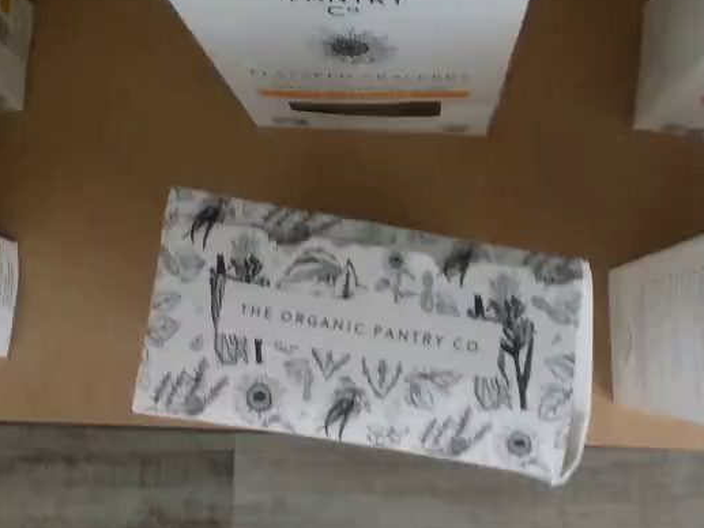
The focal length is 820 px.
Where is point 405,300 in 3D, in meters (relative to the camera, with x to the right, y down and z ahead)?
(0.014, 0.010, 0.220)

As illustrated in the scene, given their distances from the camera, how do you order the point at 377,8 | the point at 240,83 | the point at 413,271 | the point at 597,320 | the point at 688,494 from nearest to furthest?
the point at 413,271 → the point at 377,8 → the point at 240,83 → the point at 597,320 → the point at 688,494

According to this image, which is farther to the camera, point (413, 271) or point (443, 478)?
point (443, 478)

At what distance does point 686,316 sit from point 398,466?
0.727 feet

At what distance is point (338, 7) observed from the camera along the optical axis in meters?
0.274

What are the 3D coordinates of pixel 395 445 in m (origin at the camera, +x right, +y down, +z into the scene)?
(0.012, 0.050, 0.224)

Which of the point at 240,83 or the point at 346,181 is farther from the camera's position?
the point at 346,181

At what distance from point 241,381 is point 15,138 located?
268mm

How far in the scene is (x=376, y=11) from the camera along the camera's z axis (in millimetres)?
277

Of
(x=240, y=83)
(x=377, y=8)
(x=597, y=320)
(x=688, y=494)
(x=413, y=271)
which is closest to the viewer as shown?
(x=413, y=271)

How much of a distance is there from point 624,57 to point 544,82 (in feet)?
0.140

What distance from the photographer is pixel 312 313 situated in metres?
0.223

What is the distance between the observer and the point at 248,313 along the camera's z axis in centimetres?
22.6

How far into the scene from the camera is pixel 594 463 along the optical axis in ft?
1.523

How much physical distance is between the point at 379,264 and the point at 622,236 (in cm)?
22.7

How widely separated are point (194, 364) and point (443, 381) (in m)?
0.069

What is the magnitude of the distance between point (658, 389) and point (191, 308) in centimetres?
19.9

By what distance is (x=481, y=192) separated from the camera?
0.416 m

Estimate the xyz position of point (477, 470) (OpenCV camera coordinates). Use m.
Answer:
(0.071, 0.117, 0.467)

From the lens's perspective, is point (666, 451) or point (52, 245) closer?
point (52, 245)

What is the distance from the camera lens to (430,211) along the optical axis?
1.363 ft

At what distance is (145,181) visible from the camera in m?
0.423

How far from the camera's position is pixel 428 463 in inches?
18.48
